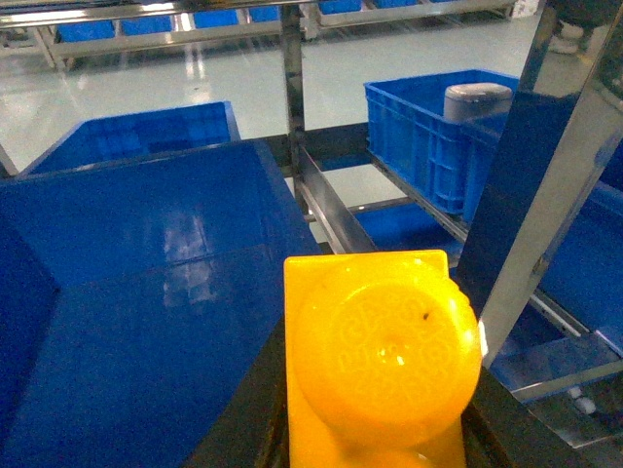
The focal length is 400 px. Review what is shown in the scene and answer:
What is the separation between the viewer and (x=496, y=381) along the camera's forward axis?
0.239 feet

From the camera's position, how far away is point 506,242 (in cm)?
22.3

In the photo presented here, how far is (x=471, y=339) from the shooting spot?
0.07 m

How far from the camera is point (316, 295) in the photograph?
0.07 metres

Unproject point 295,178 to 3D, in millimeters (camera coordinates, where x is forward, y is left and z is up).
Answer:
(1011, 60, 166)

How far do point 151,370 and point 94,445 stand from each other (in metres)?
0.09

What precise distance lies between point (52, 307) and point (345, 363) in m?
0.60

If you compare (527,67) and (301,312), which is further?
(527,67)

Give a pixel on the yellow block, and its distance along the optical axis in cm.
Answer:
(376, 360), 6.0 cm

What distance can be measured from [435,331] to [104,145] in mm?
1014

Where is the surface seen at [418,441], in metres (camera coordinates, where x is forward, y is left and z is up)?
(0.066, -0.017, -0.034)

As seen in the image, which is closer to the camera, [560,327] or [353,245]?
[560,327]

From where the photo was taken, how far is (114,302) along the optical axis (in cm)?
53.5

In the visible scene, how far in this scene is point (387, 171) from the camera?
95.6 cm

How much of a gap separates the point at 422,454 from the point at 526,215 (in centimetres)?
16.9

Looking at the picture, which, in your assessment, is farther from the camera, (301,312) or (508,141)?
(508,141)

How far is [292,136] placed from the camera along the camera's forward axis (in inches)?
38.10

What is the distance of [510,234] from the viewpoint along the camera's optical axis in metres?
0.22
